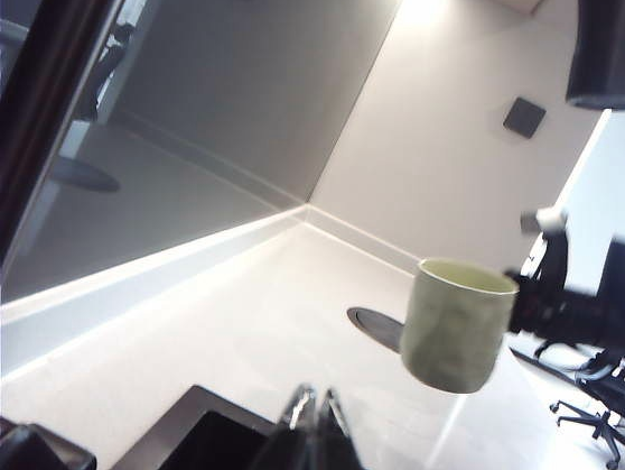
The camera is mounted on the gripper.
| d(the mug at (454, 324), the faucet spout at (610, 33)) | 29.2 centimeters |
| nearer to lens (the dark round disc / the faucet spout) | The faucet spout |
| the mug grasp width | 8.0 centimeters |
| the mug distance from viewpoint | 40.7 centimeters |
